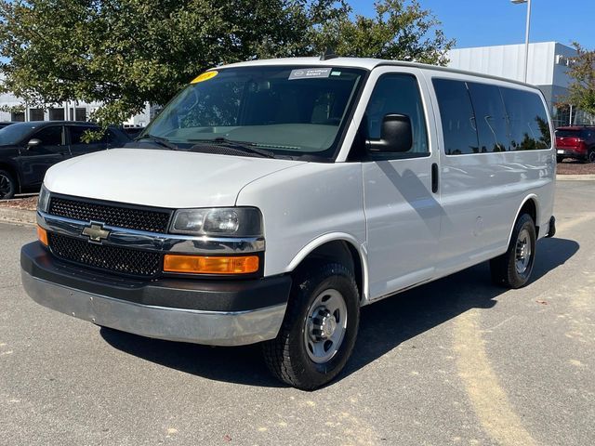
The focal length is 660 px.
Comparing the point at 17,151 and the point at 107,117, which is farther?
the point at 17,151

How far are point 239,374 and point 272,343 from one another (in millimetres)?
540

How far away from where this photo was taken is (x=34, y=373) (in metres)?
4.26

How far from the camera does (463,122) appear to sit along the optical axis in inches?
225

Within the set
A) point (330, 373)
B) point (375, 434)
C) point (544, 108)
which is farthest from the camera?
point (544, 108)

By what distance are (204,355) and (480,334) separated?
2.31m

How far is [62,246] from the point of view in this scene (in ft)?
13.6

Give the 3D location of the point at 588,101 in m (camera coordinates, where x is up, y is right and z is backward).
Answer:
(6.20, 14.85, -33.75)

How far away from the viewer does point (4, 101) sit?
166 feet

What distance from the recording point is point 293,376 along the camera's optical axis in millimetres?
4020

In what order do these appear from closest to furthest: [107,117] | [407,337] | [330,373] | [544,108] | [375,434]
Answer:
[375,434]
[330,373]
[407,337]
[544,108]
[107,117]

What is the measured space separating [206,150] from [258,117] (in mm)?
560

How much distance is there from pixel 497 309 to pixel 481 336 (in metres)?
0.98

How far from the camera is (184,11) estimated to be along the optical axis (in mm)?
9477

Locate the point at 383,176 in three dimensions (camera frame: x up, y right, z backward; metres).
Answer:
(0.32, 0.59, -4.55)

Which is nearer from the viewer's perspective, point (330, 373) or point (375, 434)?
point (375, 434)

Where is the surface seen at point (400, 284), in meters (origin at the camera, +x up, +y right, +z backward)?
(-0.46, 0.76, -4.89)

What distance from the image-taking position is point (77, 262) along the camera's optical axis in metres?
4.04

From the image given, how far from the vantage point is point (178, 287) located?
11.8 feet

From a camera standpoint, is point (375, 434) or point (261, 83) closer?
point (375, 434)

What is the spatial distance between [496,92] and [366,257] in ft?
9.76

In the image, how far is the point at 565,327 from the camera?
571cm

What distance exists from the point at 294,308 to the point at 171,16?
688cm
